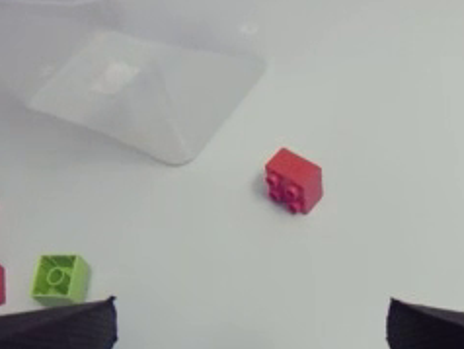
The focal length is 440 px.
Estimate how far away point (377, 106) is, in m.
0.34
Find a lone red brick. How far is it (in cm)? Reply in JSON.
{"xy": [295, 180], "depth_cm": 27.2}
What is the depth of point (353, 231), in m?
0.28
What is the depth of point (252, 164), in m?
0.32
